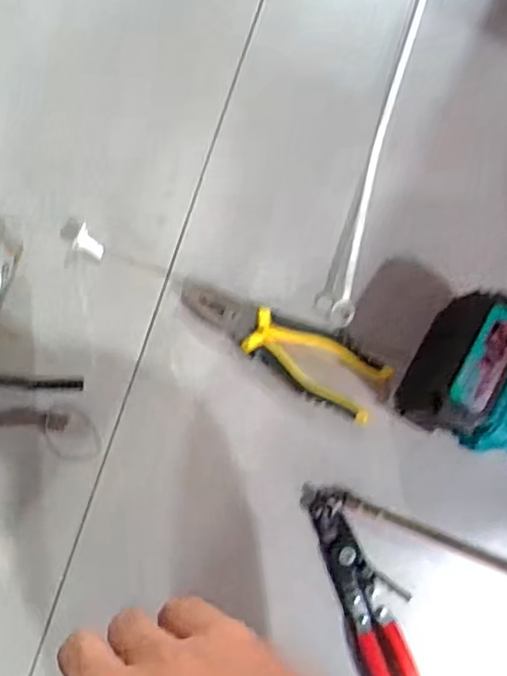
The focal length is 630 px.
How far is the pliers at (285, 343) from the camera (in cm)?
54.4
